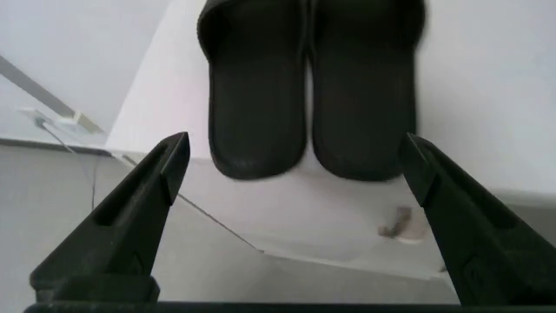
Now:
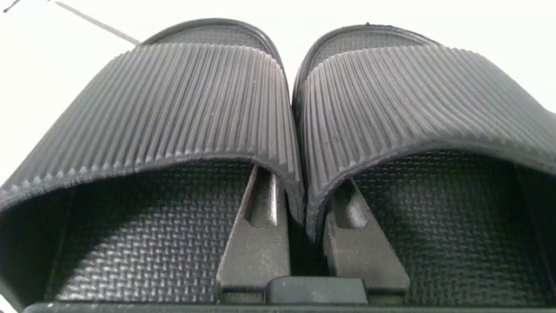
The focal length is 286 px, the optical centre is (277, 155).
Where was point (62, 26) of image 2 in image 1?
out of view
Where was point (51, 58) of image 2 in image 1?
out of view
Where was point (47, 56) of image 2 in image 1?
out of view
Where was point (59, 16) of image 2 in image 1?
out of view
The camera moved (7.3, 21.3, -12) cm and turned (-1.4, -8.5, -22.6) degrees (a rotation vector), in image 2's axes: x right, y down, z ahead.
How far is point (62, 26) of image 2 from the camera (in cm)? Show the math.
Same point in image 1: out of view, so can't triangulate
Depth by eye ≈ 163.9 cm
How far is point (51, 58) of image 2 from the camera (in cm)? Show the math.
Same point in image 1: out of view, so can't triangulate
Depth by eye ≈ 157.4 cm
